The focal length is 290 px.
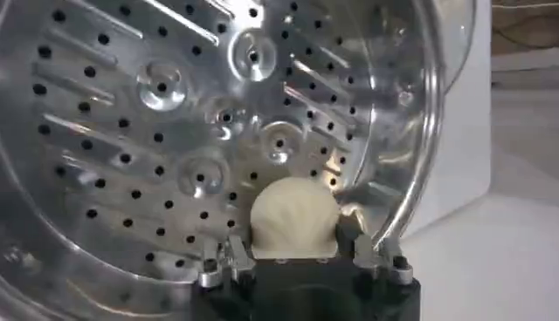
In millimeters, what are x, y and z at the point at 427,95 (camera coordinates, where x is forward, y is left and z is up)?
(205, -106, 50)

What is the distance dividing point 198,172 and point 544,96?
1342mm

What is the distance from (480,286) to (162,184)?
18.27 inches

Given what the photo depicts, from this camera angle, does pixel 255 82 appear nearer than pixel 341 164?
Yes

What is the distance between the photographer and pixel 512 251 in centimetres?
45.7

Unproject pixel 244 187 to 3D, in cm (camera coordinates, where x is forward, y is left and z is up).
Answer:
(23.7, 3.0, -1.9)

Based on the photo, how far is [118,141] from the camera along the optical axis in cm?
19.8

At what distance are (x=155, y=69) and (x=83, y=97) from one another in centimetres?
4.9

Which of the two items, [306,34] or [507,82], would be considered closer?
[306,34]

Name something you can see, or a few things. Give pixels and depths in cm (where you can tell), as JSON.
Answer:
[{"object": "baozi", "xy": [293, 216]}, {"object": "perforated tray", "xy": [131, 131], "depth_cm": 20.0}]

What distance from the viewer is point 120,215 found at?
0.210 meters

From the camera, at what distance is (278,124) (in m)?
0.239

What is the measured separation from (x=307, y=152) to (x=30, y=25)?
0.205 meters

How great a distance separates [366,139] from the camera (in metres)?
0.271

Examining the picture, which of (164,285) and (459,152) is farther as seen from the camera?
(459,152)

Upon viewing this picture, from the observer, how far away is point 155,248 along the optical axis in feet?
0.730

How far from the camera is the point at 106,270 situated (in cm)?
20.5

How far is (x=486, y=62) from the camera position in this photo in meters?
0.530
